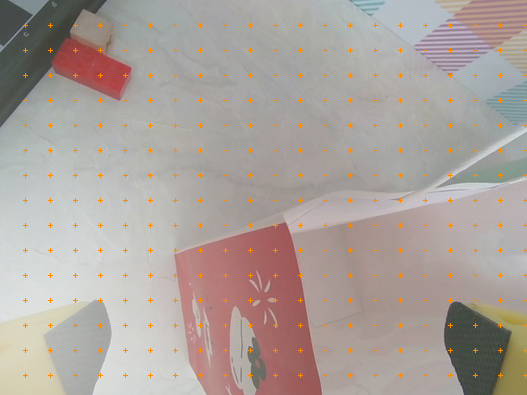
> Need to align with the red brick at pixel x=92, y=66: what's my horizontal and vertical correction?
Left by 178 millimeters, up by 37 millimeters
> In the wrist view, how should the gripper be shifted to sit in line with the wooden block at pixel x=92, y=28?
Left by 177 millimeters, up by 69 millimeters
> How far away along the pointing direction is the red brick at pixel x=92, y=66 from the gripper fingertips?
284 millimeters
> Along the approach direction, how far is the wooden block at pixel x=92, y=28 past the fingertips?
297 millimeters
